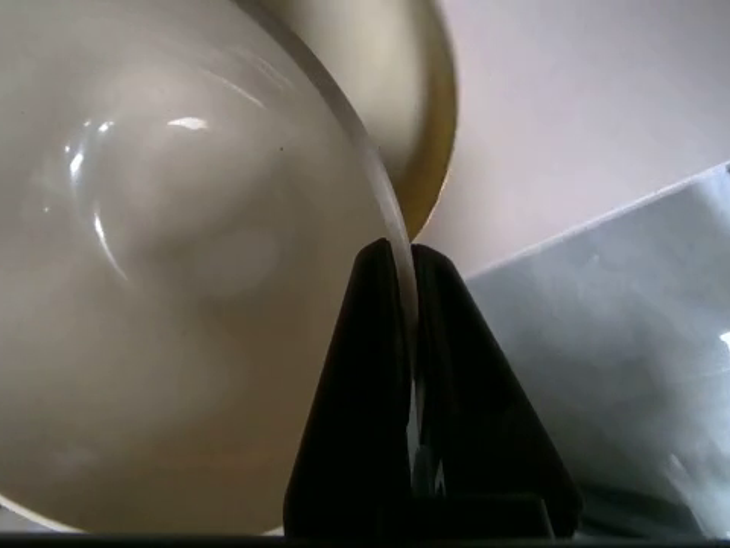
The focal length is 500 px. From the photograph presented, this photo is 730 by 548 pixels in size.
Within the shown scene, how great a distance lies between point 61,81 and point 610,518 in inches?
26.90

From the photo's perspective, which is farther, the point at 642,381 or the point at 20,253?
the point at 642,381

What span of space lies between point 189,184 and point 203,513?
0.10 m

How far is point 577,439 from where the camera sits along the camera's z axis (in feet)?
1.91

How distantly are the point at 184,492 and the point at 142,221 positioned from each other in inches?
3.60

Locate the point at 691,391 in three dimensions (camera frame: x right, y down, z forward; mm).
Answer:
(351, 127, 531)

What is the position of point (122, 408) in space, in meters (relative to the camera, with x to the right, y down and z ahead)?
(-0.081, 0.045, 0.166)

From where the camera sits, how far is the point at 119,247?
0.584 ft

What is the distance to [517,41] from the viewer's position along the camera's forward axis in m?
0.16

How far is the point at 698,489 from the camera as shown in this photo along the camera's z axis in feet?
1.81

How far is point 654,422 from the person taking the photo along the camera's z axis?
0.55 meters

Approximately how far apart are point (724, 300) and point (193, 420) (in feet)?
1.77

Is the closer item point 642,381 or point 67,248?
point 67,248

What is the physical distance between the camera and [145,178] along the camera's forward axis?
17.0 centimetres

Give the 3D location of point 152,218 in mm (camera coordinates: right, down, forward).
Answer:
(-74, -20, 175)

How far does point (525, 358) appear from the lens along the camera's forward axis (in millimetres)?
577

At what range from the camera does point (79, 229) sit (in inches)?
6.82

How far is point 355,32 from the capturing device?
18.1cm

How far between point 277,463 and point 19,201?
11.9 centimetres

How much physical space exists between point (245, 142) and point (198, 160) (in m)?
0.02

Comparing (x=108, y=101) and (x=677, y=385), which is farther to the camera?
(x=677, y=385)
